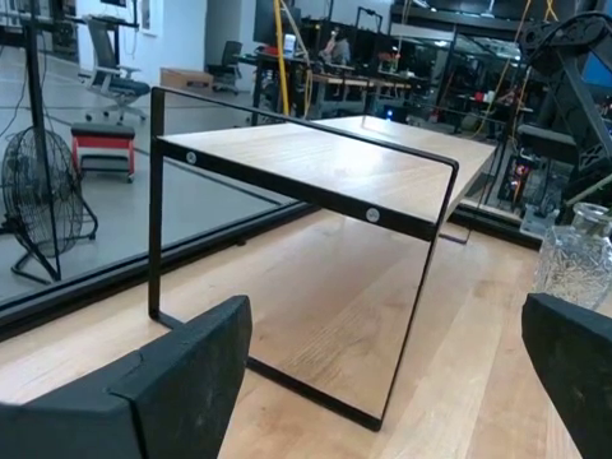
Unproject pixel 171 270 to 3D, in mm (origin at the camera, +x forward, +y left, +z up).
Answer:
(411, 128, -40)

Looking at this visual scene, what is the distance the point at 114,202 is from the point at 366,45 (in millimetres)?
2707

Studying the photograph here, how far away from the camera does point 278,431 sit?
254 millimetres

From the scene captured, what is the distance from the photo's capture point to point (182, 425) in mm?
73

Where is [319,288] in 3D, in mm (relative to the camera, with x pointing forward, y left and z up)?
(416, -14, -60)

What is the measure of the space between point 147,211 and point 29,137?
2.472 ft

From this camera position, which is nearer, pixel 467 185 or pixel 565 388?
pixel 565 388

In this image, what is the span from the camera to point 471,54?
12.070 ft

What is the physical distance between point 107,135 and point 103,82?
4.166ft

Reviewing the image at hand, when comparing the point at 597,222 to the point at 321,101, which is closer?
the point at 597,222

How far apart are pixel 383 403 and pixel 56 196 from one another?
1.827 m

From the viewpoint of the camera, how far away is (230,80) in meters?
4.372

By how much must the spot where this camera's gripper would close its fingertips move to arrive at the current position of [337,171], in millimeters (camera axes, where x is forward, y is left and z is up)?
(163, 0, 58)

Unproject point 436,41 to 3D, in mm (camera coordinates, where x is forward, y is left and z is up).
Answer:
(3860, -1257, 1807)

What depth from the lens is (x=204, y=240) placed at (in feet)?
1.466

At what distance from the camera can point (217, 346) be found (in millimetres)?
86

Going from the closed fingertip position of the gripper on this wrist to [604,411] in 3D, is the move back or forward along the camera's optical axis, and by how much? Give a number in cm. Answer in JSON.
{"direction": "back", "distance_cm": 3.7}

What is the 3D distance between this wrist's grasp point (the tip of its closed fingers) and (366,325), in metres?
0.270

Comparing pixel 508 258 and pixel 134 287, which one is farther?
pixel 508 258

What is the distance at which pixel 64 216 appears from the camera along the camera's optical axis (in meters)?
1.785

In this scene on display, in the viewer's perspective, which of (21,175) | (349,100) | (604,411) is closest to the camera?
(604,411)

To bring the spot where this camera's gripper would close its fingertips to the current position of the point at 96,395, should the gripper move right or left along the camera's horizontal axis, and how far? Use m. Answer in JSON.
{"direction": "left", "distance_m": 0.051}

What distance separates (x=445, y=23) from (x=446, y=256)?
13.222ft

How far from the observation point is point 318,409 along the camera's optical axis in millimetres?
273

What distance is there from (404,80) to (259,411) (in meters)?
3.997

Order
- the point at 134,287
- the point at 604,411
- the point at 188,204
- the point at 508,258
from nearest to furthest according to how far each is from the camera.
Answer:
the point at 604,411, the point at 134,287, the point at 508,258, the point at 188,204

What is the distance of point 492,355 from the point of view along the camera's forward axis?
34.9 centimetres
